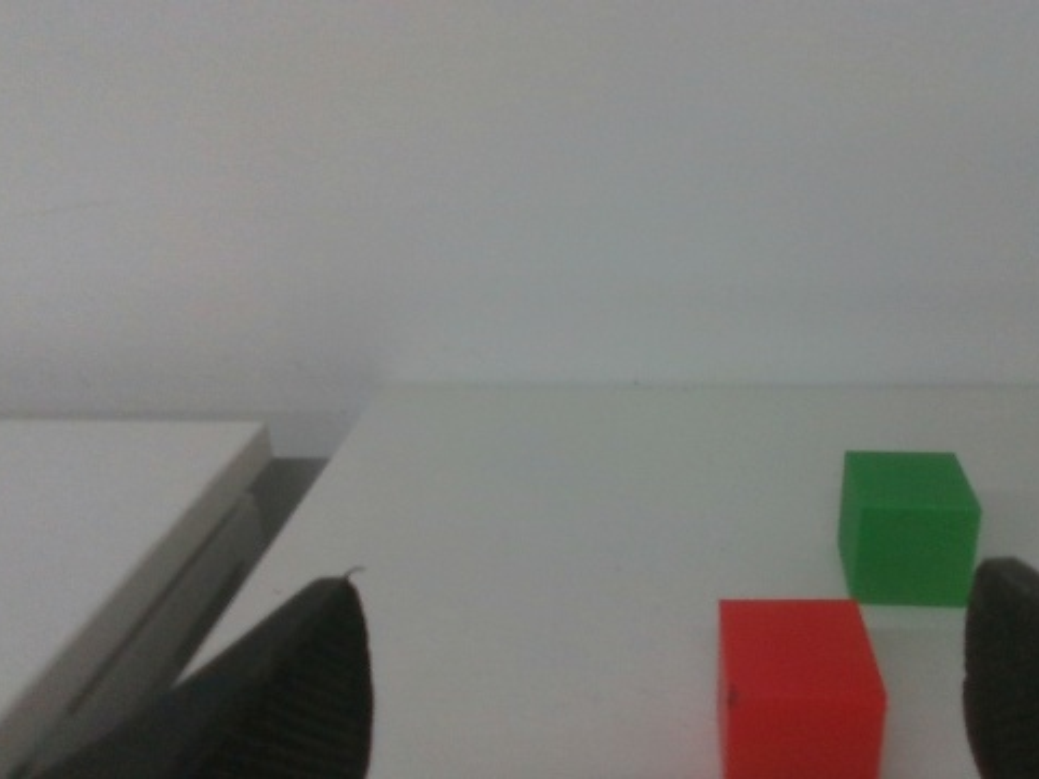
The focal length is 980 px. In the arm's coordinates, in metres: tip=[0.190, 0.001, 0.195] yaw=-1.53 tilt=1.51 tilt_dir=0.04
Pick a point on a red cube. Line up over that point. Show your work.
Red cube: at (799, 704)
Spot straight below the gripper: below the picture
Gap right in the picture ≈ 0.047 m
Gap up in the picture ≈ 0.137 m
Picture right, in the arm's axes = (cos(yaw), sin(yaw)) = (cos(-1.53), sin(-1.53)) = (0.041, -0.999)
Picture up, in the arm's axes = (-sin(yaw), cos(yaw)) = (0.999, 0.041)
Move = gap right × picture right + gap up × picture up = 0.047 × (0.041, -0.999) + 0.137 × (0.999, 0.041) = (0.139, -0.041) m
Goal = tip + move = (0.190, 0.001) + (0.139, -0.041) = (0.329, -0.040) m
Distance to move = √(0.139² + (-0.041)²) = 0.145 m
Already lined up (within 0.02 m)? 0.145 ≥ 0.02, so no
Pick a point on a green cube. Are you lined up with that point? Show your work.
Green cube: at (910, 507)
Spot straight below the gripper: below the picture
Gap right in the picture ≈ 0.113 m
Gap up in the picture ≈ 0.256 m
Picture right, in the arm's axes = (cos(yaw), sin(yaw)) = (cos(-1.53), sin(-1.53)) = (0.041, -0.999)
Picture up, in the arm's axes = (-sin(yaw), cos(yaw)) = (0.999, 0.041)
Move = gap right × picture right + gap up × picture up = 0.113 × (0.041, -0.999) + 0.256 × (0.999, 0.041) = (0.260, -0.102) m
Goal = tip + move = (0.190, 0.001) + (0.260, -0.102) = (0.450, -0.101) m
Distance to move = √(0.260² + (-0.102)²) = 0.279 m
Lined up (within 0.02 m)? 0.279 ≥ 0.02, so no
